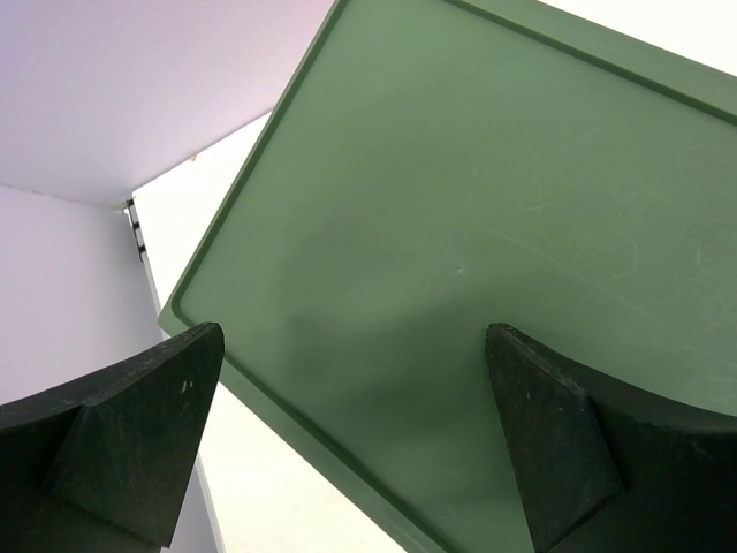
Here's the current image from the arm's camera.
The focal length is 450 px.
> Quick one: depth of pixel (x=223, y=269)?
7.1 inches
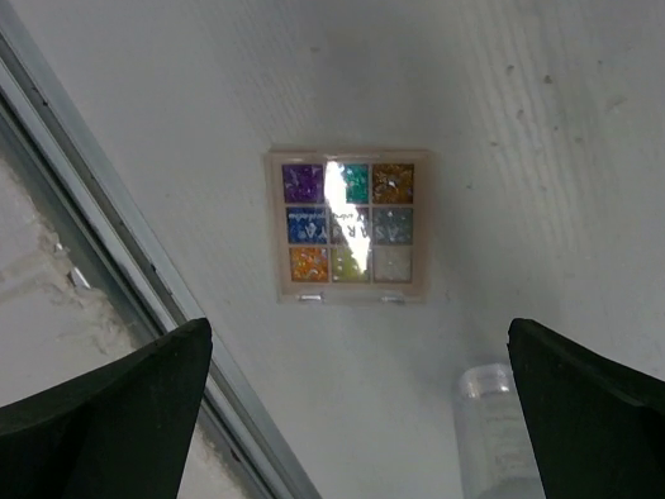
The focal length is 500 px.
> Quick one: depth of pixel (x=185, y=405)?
5.1 inches
